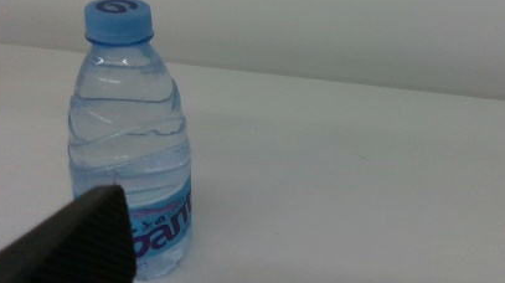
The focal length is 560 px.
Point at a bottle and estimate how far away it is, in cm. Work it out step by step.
Pixel: (127, 119)
Edges: (70, 139), (187, 139)
Size in the image = 187 - 70 = 117 px
Real size ≈ 6.1 cm
Depth = focal length · real size / size in the image = 560 · 6.1 / 117 = 29.2 cm
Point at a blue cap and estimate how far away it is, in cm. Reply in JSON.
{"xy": [118, 24], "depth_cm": 26.9}
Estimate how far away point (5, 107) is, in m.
0.487
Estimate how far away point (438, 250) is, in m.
0.382
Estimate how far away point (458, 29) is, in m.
0.614
